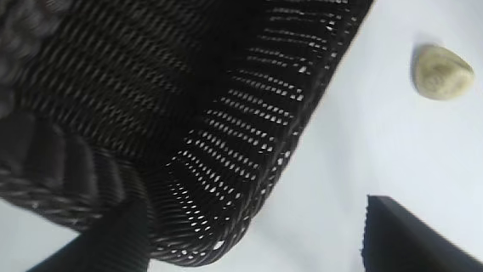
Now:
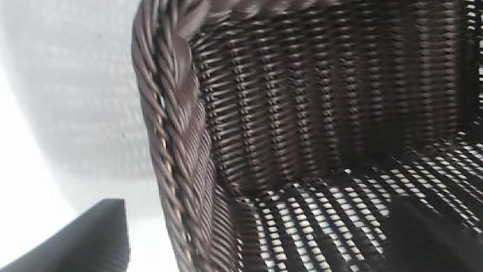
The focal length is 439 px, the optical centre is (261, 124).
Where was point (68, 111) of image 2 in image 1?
out of view
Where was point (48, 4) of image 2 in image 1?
out of view
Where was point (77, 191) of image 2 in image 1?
out of view
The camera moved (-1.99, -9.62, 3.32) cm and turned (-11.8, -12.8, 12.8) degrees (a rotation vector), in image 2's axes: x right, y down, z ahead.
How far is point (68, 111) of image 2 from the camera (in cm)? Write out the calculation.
In image 1: out of view, so can't triangulate
Estimated depth ≈ 26.9 cm
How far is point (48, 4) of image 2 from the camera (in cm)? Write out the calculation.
In image 1: out of view, so can't triangulate
Estimated depth ≈ 25.0 cm
